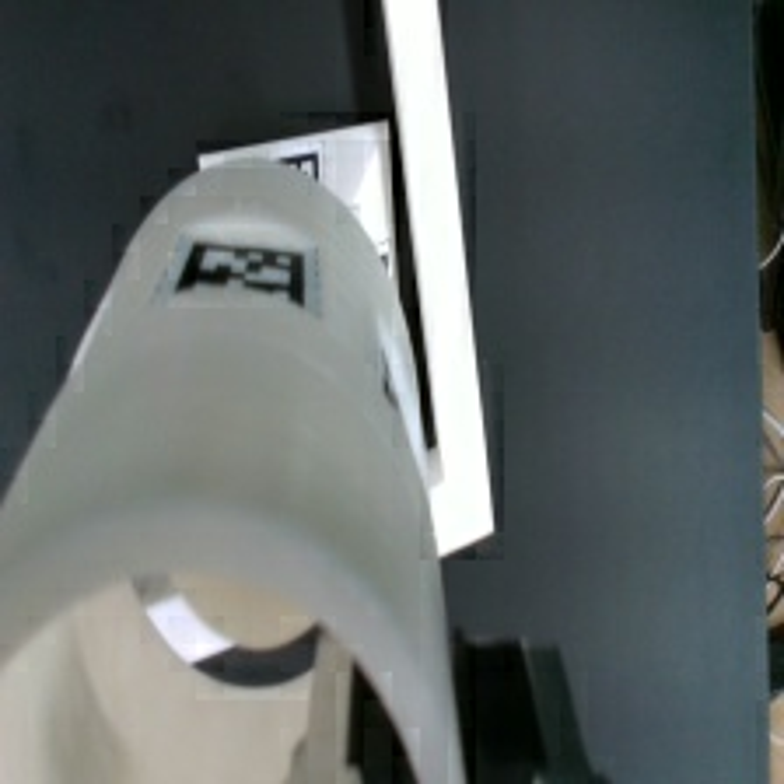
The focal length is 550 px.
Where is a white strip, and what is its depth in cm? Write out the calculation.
Position in the image: (460, 509)
Edge pixels: (417, 278), (462, 273)
Span in pixels = sqrt((462 - 417)^2 + (278 - 273)^2) = 45 px
True span ≈ 2.0 cm
Depth = focal length * true span / span in pixels = 550 * 2.0 / 45 = 24.4 cm
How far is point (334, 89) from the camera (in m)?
0.255
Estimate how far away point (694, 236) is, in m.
0.277
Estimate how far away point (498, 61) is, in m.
0.259
